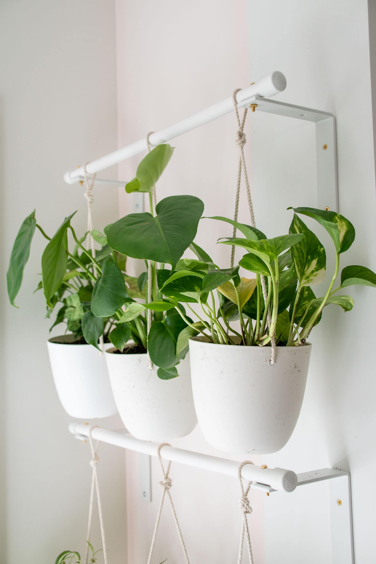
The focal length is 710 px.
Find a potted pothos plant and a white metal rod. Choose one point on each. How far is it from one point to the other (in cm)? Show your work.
Potted pothos plant: at (157, 360), depth ≈ 90.9 cm
White metal rod: at (194, 458), depth ≈ 96.8 cm
Difference across the image ≈ 14.8 cm
Depth difference = 96.8 - 90.9 = 5.9 cm
Total distance = √(difference across the image² + depth difference²) = √(14.8² + 5.9²) = 15.9 cm
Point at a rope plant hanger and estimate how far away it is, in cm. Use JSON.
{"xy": [249, 198], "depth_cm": 86.1}
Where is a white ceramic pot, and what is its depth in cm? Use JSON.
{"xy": [247, 395], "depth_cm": 80.8}
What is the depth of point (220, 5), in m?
1.225
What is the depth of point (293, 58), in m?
0.997
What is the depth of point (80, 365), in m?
1.181
